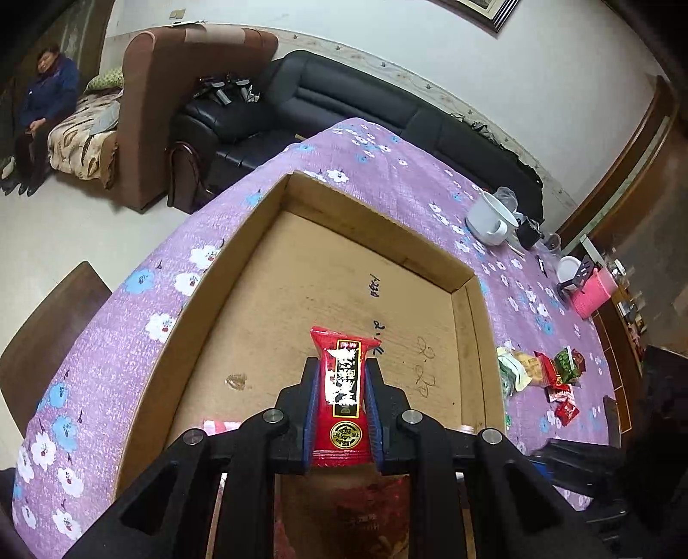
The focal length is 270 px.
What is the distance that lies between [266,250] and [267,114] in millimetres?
1287

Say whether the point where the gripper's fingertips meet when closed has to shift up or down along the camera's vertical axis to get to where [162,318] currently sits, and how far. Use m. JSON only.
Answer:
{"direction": "up", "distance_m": 0.022}

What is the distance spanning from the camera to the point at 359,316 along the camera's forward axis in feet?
0.62

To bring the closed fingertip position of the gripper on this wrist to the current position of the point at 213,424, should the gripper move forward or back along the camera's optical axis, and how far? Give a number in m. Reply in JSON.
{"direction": "back", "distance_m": 0.022}

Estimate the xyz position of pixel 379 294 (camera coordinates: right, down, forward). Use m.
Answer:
(0.032, -0.001, 0.210)

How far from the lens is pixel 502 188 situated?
1.01 meters

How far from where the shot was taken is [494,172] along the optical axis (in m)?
1.20

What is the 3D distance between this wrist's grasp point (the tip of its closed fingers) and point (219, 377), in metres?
0.07

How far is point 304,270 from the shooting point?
0.19 metres

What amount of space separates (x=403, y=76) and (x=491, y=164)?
73.1 cm

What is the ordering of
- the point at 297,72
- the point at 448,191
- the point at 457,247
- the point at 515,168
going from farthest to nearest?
1. the point at 515,168
2. the point at 297,72
3. the point at 448,191
4. the point at 457,247

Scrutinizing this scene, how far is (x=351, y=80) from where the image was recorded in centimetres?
105.4

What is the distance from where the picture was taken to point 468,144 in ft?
3.78

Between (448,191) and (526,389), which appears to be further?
(448,191)

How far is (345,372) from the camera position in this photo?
0.11m

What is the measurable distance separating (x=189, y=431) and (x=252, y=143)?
121.2cm

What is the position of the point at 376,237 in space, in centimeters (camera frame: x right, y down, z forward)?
(3.2, -5.3, 23.0)

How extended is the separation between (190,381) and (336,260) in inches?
5.56

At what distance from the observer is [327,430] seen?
0.10 meters

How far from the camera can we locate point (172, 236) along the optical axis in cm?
16.6

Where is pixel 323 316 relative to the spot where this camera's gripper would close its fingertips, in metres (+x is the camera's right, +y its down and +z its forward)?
(-0.011, -0.021, 0.045)

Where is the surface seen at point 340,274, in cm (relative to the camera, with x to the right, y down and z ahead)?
(0.0, -1.7, 20.4)

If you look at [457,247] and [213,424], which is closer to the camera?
[213,424]

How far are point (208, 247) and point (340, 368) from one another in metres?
0.13

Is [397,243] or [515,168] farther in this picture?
[515,168]

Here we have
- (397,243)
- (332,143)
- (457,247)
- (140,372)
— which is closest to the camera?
(140,372)

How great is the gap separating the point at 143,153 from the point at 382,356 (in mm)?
1251
